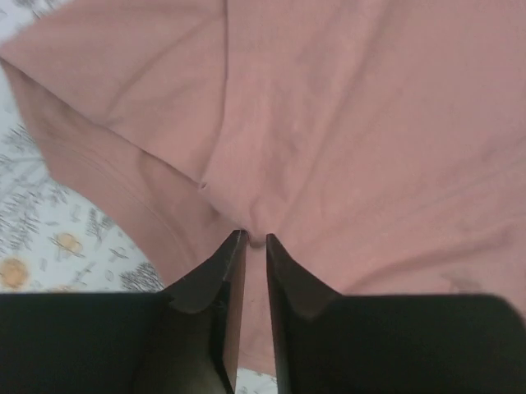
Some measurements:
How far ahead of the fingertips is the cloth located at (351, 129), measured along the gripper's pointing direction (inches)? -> 3.6 inches.
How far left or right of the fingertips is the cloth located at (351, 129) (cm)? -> Right: 6.3 centimeters.
